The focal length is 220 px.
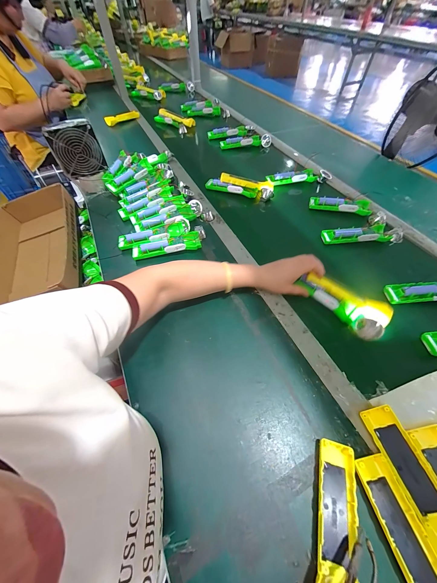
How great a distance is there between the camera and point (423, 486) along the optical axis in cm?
28.1

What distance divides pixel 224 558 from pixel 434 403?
0.347 m

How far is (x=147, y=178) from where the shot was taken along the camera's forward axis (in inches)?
27.27

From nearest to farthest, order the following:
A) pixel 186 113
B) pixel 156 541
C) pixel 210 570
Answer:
1. pixel 156 541
2. pixel 210 570
3. pixel 186 113

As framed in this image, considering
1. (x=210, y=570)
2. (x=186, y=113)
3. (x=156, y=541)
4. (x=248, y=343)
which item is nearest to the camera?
(x=156, y=541)

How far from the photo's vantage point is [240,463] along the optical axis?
1.015ft

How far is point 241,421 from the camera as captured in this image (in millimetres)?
338

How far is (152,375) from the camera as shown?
0.377 meters

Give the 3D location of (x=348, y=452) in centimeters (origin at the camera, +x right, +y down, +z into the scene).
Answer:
(18.0, 22.3, 30.0)

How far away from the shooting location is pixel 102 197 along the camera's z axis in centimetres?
69.4

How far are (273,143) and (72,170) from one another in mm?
797

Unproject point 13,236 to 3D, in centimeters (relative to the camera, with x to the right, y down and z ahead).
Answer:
(-74.1, -19.8, 78.2)

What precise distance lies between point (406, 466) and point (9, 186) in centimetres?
264.7

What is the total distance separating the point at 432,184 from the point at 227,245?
0.931 metres

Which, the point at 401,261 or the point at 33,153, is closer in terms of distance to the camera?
the point at 401,261

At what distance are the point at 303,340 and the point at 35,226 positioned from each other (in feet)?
3.168

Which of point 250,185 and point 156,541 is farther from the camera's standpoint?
point 250,185

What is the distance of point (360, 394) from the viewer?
0.357 m

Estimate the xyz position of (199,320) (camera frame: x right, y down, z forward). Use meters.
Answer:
(-0.039, 0.057, 0.432)

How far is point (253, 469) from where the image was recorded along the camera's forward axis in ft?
0.997

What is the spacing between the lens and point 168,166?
737mm

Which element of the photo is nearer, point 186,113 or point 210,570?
point 210,570

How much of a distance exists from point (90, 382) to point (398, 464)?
16.14 inches
